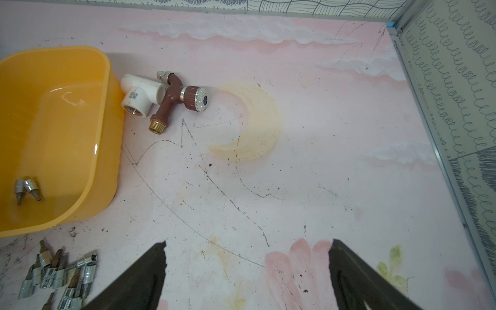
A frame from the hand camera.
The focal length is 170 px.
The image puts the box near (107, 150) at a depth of 23 cm.
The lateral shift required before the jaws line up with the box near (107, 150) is 19 cm to the left.
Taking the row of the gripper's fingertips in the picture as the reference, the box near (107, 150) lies above it.
